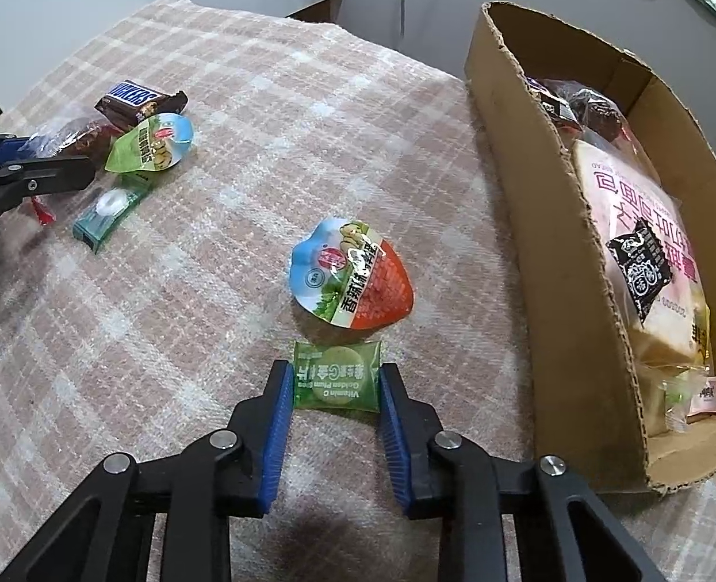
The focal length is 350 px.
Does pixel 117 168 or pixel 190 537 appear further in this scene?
pixel 117 168

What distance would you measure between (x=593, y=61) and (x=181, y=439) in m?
0.327

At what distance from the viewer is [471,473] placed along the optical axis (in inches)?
2.67

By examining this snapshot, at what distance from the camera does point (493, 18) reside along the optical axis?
0.524ft

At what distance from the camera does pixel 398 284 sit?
12.8 cm

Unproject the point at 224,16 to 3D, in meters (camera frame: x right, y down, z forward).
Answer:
(-0.109, -0.233, 0.218)

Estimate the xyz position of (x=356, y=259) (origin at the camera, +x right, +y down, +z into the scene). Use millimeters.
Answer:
(0, -11, 122)

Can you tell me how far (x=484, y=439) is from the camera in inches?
4.65

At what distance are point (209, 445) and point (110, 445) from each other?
6.9cm

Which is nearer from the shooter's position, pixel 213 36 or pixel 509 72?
pixel 509 72

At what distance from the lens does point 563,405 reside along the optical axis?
0.099 m

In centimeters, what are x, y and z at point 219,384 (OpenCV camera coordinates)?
(-4.9, 3.4, 11.7)

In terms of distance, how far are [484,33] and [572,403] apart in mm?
177

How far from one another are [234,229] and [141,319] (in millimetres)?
55

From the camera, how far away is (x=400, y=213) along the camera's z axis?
0.498 feet

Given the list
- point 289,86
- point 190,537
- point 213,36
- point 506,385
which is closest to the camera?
point 190,537

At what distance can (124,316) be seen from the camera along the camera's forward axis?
0.122m

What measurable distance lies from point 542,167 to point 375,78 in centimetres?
13.0

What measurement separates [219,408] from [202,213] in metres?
0.085

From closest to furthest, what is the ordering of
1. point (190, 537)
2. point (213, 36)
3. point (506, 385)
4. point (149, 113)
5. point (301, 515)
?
point (190, 537), point (301, 515), point (506, 385), point (149, 113), point (213, 36)

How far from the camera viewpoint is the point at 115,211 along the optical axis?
136 millimetres

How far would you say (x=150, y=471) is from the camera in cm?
6.5
